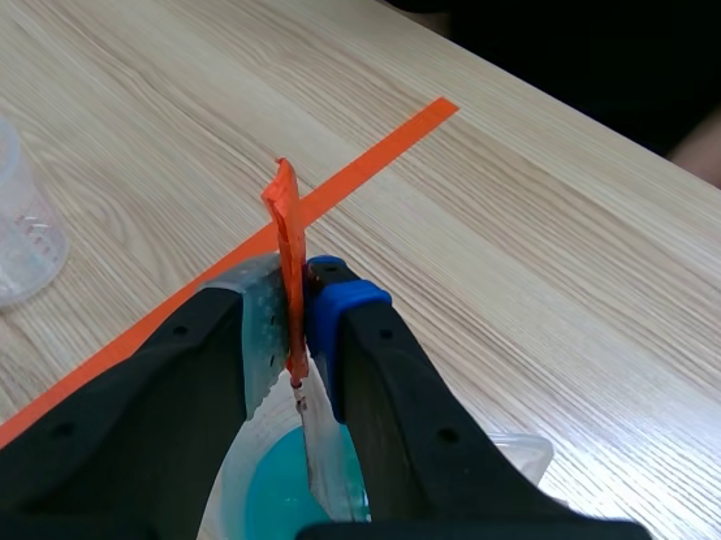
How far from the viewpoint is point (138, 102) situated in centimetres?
40.4

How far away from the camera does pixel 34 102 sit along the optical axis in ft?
1.321

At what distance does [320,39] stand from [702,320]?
1.197ft

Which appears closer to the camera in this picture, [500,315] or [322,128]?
[500,315]

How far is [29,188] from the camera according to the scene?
26.7 centimetres

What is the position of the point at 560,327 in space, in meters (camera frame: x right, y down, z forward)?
(0.119, 0.034, 0.307)

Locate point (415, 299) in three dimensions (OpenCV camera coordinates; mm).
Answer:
(34, 18, 315)

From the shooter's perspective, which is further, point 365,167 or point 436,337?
point 365,167

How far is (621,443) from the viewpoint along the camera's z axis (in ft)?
0.893

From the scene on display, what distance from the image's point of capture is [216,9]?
470 millimetres

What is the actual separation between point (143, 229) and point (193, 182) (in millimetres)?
49

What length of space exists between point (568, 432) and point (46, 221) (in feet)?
1.031

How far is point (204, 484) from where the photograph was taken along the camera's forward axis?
94 mm

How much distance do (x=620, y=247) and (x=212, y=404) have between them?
317 millimetres

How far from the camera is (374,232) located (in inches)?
13.42

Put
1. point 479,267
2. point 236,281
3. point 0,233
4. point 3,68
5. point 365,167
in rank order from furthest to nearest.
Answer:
point 3,68 → point 365,167 → point 479,267 → point 0,233 → point 236,281

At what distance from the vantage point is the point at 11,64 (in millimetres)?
427
